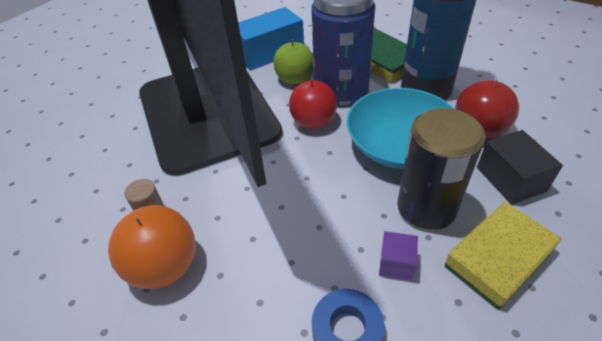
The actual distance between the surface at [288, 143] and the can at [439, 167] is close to 23.3 centimetres.
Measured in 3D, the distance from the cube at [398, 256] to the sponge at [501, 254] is 10.0 centimetres.
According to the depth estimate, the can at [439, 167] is 37.4 centimetres from the camera.
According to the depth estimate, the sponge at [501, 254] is 39.5 centimetres from the camera.
